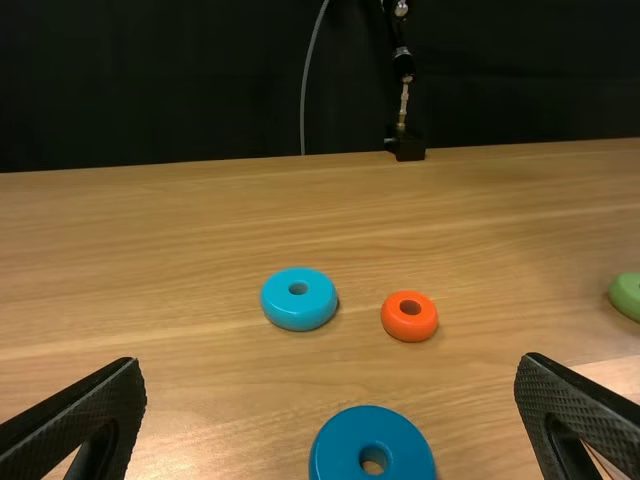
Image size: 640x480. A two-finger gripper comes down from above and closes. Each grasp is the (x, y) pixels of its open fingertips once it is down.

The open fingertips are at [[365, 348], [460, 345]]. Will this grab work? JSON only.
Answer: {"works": false, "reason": "slips"}

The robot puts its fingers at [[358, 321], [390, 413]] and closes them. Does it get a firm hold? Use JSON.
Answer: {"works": false, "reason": "misses"}

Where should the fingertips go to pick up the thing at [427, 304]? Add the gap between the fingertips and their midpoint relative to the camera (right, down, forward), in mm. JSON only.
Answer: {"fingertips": [[366, 313], [450, 331]], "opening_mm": 65, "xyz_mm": [66, 66, 304]}

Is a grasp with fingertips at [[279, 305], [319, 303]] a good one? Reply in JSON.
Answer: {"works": false, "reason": "too_narrow"}

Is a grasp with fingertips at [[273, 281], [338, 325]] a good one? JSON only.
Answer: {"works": true}

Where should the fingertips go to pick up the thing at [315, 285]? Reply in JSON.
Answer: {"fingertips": [[248, 306], [349, 303]]}

